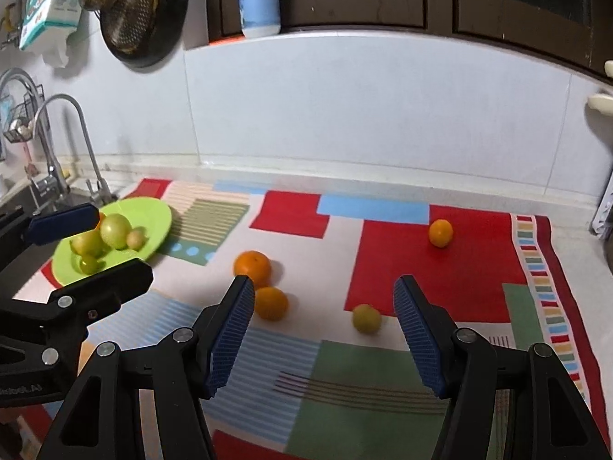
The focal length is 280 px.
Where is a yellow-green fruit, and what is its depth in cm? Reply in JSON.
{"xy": [366, 317], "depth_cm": 22.8}
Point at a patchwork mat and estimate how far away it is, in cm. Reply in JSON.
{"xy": [366, 368], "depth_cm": 20.4}
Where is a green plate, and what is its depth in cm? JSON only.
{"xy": [154, 223], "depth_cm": 36.6}
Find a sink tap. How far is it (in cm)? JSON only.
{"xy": [87, 138], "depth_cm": 39.1}
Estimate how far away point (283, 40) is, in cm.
33.5
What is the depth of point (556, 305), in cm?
22.6
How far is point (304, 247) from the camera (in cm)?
34.3
